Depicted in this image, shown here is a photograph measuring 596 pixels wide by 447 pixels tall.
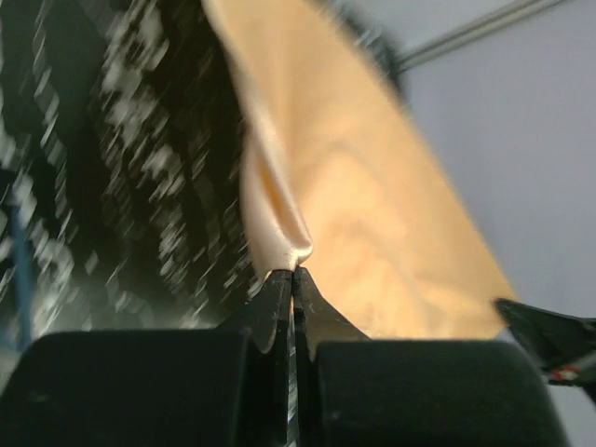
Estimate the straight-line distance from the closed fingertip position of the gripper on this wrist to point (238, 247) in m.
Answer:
0.259

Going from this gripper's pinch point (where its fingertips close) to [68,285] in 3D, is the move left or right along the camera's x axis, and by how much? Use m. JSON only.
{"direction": "left", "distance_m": 0.177}

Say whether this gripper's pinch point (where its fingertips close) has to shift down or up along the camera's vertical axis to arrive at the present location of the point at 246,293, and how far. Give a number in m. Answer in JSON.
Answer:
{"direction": "down", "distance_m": 0.054}

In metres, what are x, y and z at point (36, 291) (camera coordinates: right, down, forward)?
(-0.192, 0.048, 0.262)

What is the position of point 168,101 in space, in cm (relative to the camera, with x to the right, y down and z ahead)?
(-12.7, -12.2, 35.0)

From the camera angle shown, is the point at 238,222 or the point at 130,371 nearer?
the point at 130,371

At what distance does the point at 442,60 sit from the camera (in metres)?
0.784

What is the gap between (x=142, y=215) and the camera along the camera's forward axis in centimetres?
32.4

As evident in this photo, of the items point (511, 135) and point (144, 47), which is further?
point (511, 135)

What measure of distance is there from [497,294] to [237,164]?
1.112 feet

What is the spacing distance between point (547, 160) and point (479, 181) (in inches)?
4.78

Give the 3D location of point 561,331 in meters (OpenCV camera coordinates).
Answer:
(0.283, 0.114, 0.388)

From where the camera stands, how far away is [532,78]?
67.5cm

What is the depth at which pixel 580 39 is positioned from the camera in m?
0.627

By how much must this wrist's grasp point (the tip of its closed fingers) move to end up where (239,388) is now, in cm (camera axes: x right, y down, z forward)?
(-0.4, -0.3, -11.2)

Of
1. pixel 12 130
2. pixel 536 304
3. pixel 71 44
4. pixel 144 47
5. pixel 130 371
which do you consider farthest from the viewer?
pixel 536 304

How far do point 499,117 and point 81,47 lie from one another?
0.715 m

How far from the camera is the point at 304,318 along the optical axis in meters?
0.089

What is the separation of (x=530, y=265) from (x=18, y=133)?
2.587 feet

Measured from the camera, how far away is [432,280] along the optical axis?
0.389 m

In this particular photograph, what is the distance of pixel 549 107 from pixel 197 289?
0.695 meters

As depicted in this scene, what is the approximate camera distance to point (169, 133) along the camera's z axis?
349mm

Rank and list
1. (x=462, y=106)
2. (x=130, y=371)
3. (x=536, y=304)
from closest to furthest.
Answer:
(x=130, y=371) < (x=536, y=304) < (x=462, y=106)

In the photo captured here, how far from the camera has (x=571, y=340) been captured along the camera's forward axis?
375mm

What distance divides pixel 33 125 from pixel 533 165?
0.763 meters

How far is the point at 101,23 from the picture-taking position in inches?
12.22
